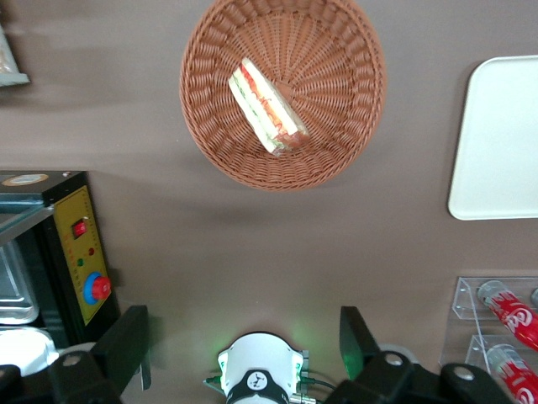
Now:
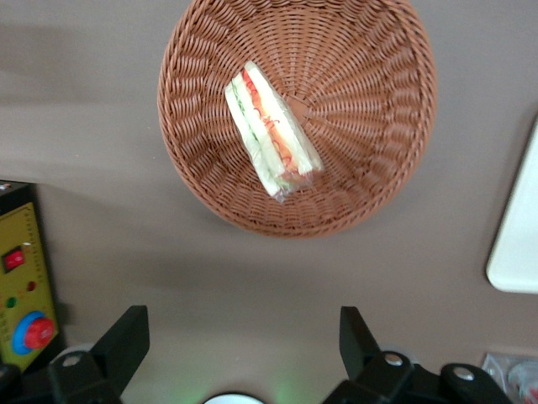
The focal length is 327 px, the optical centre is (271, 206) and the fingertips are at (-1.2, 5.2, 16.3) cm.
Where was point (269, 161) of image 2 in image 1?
[266, 129]
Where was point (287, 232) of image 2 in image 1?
[285, 186]
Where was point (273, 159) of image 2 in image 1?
[269, 126]
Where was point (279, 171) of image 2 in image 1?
[274, 134]
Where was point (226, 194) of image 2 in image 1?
[237, 162]
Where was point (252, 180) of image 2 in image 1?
[255, 150]
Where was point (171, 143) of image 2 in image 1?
[192, 125]
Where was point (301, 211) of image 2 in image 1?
[295, 170]
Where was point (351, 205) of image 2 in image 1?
[333, 160]
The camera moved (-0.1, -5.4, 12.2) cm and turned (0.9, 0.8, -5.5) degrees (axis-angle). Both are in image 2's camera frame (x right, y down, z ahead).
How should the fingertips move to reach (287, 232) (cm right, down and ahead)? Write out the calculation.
In image 1: (285, 186)
Lens distortion: small
Without the rotation = (285, 186) rotated by (-0.9, -0.8, 5.5) degrees = (282, 192)
Disparity in y = 192 - 232 = -40 px
Pixels from centre = 192 - 206 = -14 px
Depth = (focal length * move down - pixels from centre * move ahead) / disparity = (327 * (-5.4) - (-14) * 12.2) / (-40) = (-1765.8 - (-170.8)) / (-40) = -1595 / (-40) = 39.9 cm
Right of the camera = (x - centre x) * depth / focal length = (287 - 271) * 39.9 / 327 = 2.0 cm
Down from the camera = (y - centre y) * depth / focal length = (232 - 206) * 39.9 / 327 = 3.2 cm
Offset = (right, down, depth) - fingertips = (2.0, 3.2, 39.9) - (-1.2, 5.2, 16.3) = (3.2, -2.0, 23.6) cm
Is that point where the fingertips would close? no
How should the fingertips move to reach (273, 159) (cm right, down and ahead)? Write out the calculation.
In image 1: (269, 126)
Lens distortion: small
Without the rotation = (269, 126) rotated by (-0.9, -0.8, 5.5) degrees = (272, 131)
Disparity in y = 131 - 159 = -28 px
Pixels from centre = 131 - 206 = -75 px
Depth = (focal length * move down - pixels from centre * move ahead) / disparity = (327 * (-5.4) - (-75) * 12.2) / (-28) = (-1765.8 - (-915)) / (-28) = -850.8 / (-28) = 30.4 cm
Right of the camera = (x - centre x) * depth / focal length = (273 - 271) * 30.4 / 327 = 0.2 cm
Down from the camera = (y - centre y) * depth / focal length = (159 - 206) * 30.4 / 327 = -4.4 cm
Offset = (right, down, depth) - fingertips = (0.2, -4.4, 30.4) - (-1.2, 5.2, 16.3) = (1.4, -9.6, 14.1) cm
Is that point where the fingertips would close? no
